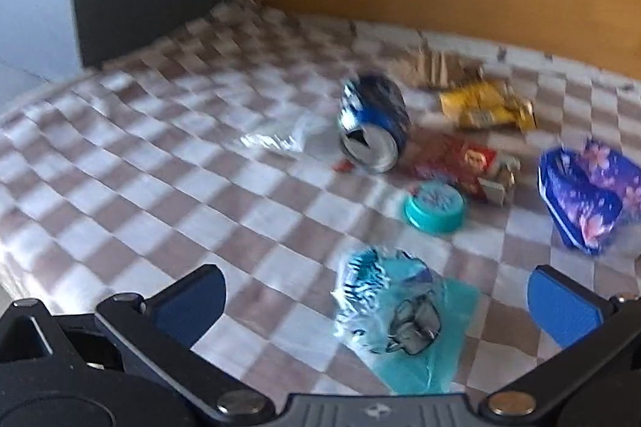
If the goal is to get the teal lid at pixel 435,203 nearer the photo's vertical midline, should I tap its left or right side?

Right

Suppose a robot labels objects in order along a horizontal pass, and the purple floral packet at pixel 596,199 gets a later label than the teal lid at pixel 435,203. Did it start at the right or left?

Left

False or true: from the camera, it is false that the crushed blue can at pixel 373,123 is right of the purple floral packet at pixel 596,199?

True

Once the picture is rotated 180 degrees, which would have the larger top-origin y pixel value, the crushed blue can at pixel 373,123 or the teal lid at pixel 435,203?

The crushed blue can

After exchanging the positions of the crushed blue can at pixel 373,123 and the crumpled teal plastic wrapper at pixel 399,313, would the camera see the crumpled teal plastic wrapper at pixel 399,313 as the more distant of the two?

Yes

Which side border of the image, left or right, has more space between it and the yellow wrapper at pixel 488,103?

Left

